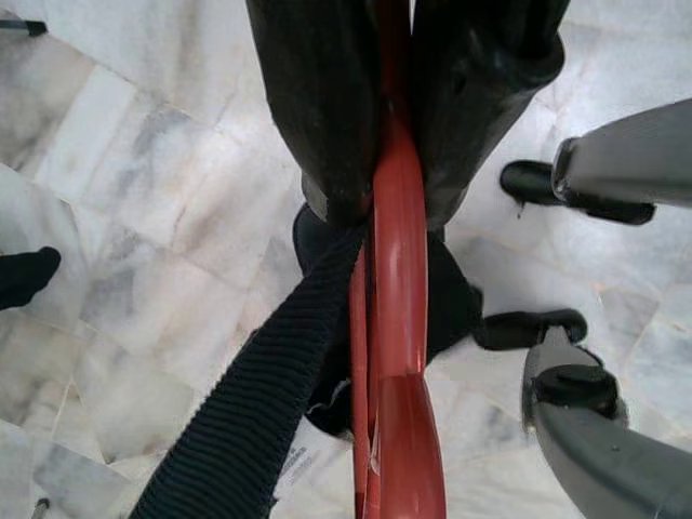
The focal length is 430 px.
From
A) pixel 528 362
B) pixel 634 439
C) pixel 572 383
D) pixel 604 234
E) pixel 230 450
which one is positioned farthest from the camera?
pixel 604 234

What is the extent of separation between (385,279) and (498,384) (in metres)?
0.792

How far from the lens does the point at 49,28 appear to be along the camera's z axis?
87.3 centimetres

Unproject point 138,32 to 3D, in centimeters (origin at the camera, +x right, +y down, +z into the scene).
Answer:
(-40.1, -45.2, 83.2)

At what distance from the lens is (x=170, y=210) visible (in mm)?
878

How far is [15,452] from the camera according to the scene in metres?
1.080

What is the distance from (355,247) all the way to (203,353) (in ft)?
3.016

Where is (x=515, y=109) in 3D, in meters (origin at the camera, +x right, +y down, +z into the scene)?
(0.026, -0.024, 0.065)

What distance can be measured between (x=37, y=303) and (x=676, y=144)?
1.185 meters

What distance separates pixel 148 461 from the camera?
3.292ft

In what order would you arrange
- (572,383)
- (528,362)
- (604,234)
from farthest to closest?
(604,234), (528,362), (572,383)

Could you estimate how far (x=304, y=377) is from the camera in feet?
0.227

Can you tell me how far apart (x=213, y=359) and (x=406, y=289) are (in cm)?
91.7

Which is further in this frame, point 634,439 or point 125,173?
point 125,173

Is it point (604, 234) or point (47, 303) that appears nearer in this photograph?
point (604, 234)

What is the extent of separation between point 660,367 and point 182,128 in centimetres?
96.7

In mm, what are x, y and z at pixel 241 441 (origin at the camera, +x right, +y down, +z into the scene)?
(-16, 27, 65)

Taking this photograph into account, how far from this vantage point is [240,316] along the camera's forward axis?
2.906 ft

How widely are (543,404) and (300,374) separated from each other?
403 mm

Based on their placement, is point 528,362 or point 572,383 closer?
point 572,383

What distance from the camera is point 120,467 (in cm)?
102.3

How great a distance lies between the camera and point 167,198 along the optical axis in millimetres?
875

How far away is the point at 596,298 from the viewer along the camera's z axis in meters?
0.718
